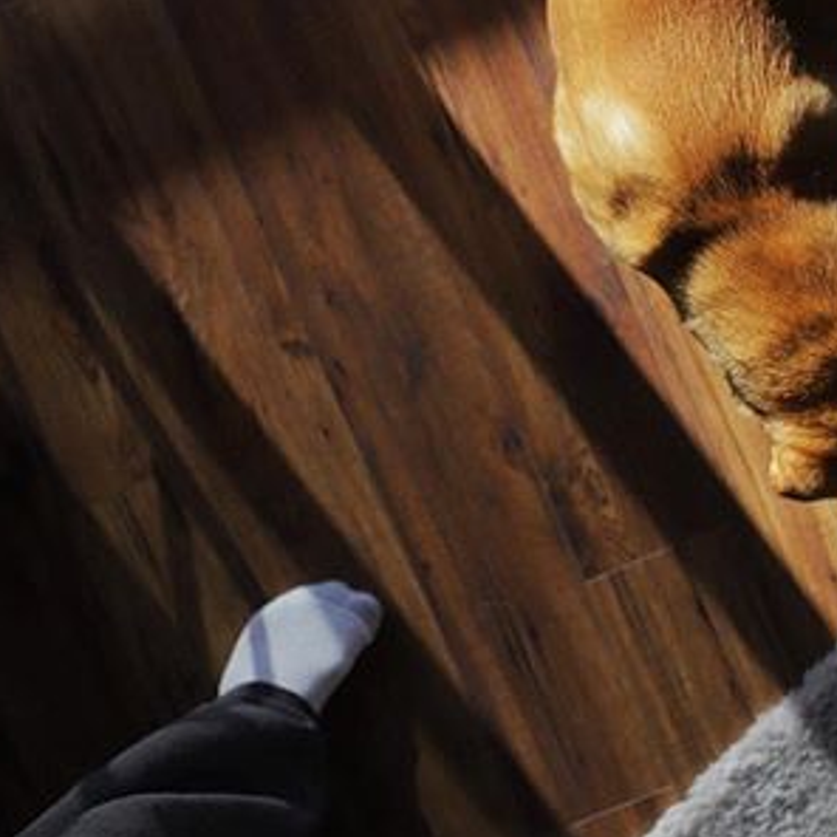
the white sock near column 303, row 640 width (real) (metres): 0.1
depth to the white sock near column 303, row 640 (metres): 1.9
